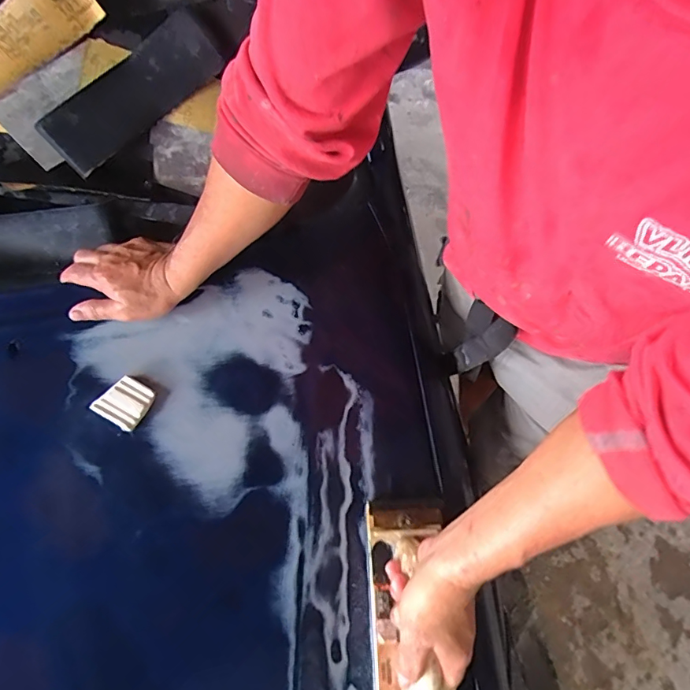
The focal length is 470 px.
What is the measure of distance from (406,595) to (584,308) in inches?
11.68

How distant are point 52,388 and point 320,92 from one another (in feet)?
1.408

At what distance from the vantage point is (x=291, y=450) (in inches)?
20.86

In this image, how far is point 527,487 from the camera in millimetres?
395

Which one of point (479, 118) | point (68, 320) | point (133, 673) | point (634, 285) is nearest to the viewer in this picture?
point (479, 118)

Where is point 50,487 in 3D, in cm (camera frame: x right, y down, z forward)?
(-31.4, 15.2, 47.6)

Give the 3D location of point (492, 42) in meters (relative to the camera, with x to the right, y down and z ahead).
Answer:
(0.073, -0.151, 0.240)

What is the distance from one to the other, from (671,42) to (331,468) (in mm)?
461

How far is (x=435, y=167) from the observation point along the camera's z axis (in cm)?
253.1

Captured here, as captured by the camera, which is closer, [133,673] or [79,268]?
[133,673]

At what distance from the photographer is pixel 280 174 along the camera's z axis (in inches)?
15.07

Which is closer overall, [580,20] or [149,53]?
[580,20]

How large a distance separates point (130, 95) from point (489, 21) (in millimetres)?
494

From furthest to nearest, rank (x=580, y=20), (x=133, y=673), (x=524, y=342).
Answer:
(x=524, y=342) → (x=133, y=673) → (x=580, y=20)

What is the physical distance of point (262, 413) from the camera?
536mm

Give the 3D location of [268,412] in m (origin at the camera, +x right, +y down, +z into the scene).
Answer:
(-0.089, 0.078, 0.537)

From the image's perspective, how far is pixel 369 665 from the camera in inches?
19.90

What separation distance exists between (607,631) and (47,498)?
1989 millimetres

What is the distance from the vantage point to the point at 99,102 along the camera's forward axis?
21.87 inches

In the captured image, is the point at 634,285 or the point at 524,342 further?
the point at 524,342

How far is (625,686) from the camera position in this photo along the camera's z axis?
5.552 ft

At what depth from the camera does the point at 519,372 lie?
2.050ft

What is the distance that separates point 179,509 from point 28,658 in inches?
7.42
